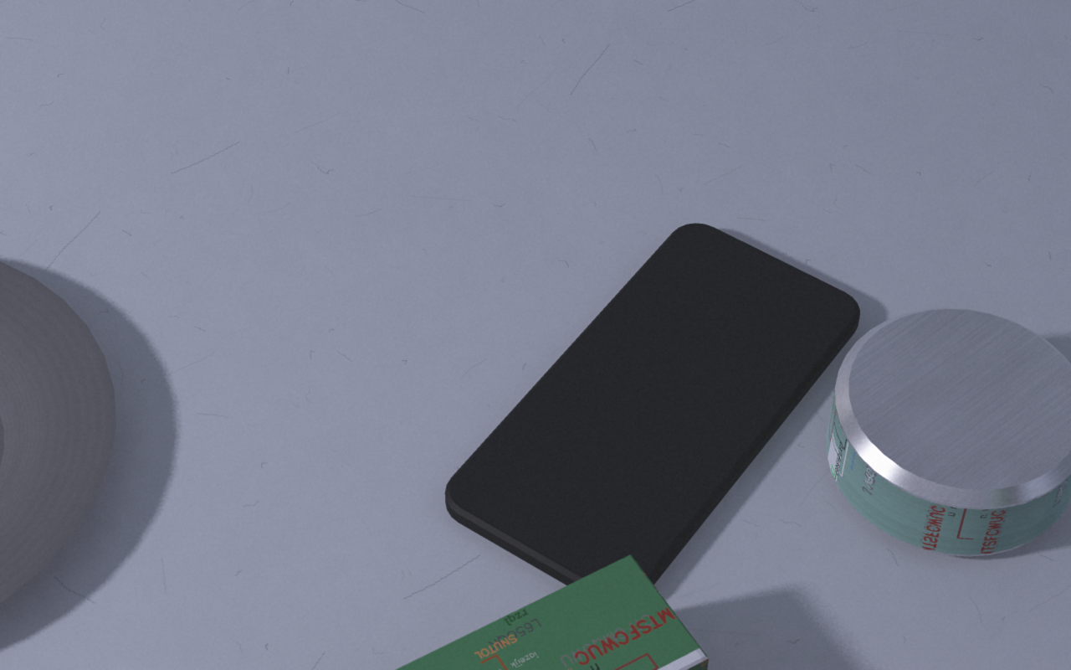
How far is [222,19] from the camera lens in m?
0.905

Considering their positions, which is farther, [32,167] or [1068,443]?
[32,167]

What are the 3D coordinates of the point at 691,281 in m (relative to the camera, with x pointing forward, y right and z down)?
(0.804, 0.056, -0.019)

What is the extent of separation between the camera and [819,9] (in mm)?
914

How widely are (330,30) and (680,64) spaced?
14.2 cm

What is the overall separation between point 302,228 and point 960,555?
27.1 cm

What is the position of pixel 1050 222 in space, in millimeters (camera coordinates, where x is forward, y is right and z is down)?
(837, 193, -42)

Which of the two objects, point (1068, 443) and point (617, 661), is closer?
point (617, 661)

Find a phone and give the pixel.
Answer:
(653, 409)

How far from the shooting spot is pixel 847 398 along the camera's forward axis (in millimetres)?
735

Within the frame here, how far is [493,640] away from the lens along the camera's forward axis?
0.669 metres

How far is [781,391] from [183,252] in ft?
0.742

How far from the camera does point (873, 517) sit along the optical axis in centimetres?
73.6

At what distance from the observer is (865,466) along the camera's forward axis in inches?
28.51

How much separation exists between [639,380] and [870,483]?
0.093 meters

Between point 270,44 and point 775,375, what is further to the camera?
point 270,44

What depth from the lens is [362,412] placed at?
2.536ft

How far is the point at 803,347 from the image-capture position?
784 millimetres
